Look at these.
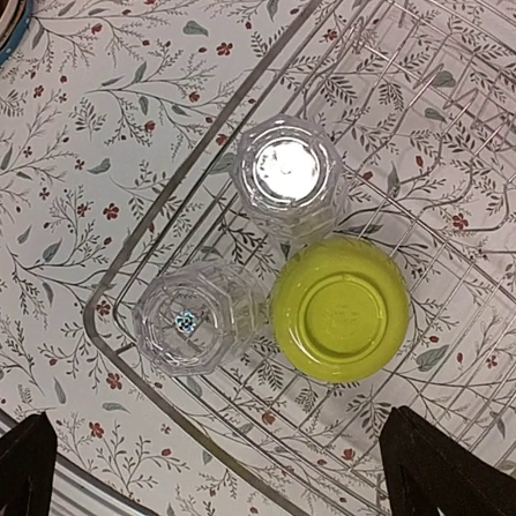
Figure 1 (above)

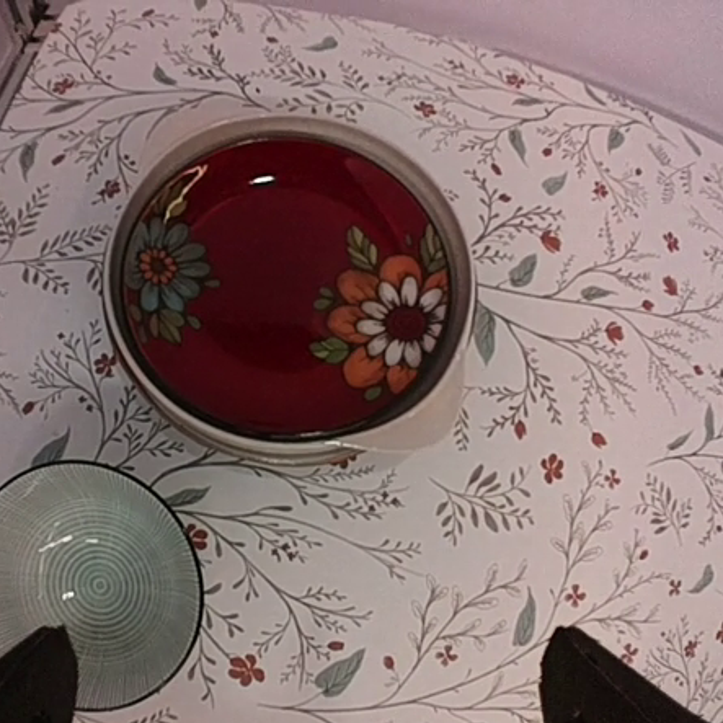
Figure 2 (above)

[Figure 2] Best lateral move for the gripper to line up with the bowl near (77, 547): left.
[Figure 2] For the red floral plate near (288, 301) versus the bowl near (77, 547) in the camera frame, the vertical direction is up.
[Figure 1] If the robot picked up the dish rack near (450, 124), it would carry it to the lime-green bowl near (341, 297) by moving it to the left in the frame.
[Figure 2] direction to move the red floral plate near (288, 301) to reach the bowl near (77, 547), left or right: left
